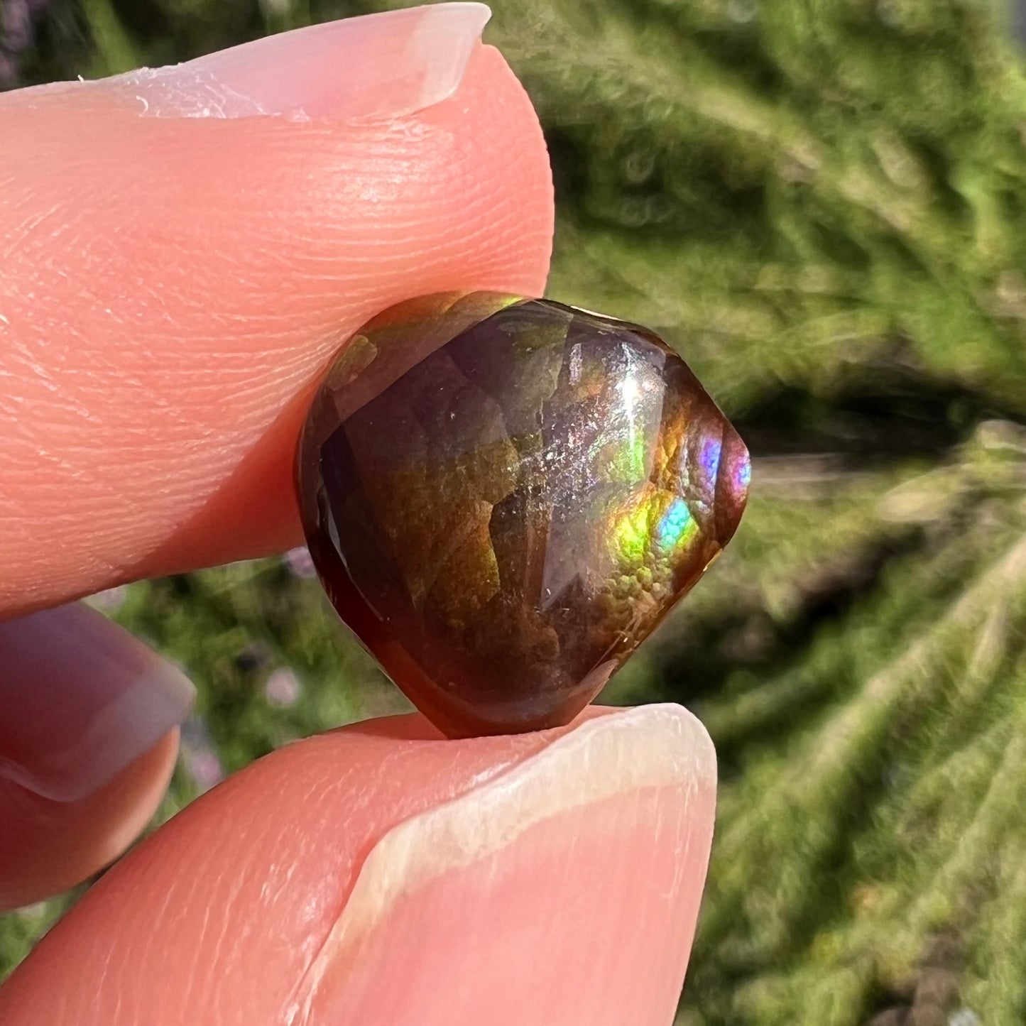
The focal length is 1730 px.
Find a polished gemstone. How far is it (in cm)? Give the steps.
Pixel: (510, 498)
Endpoints: (371, 650), (661, 341)
Span in the image = sqrt((661 - 371)^2 + (650 - 341)^2) = 424 px
Real span ≈ 1.1 cm
Depth = focal length * real span / span in the image = 1730 * 1.1 / 424 = 4.5 cm
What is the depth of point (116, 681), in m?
0.060
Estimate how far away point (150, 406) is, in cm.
4.9
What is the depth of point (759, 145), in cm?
6.3
